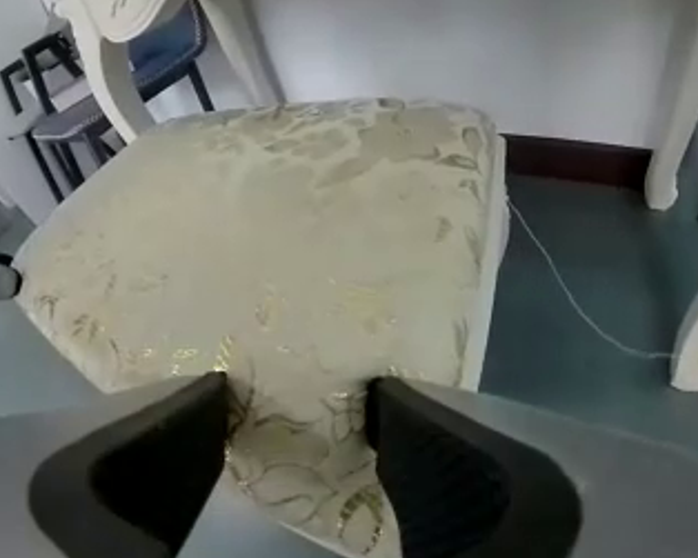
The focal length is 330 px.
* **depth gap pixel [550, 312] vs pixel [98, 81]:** 6.6 in
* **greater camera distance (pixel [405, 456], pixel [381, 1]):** pixel [381, 1]
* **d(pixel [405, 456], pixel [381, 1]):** 29.2 in
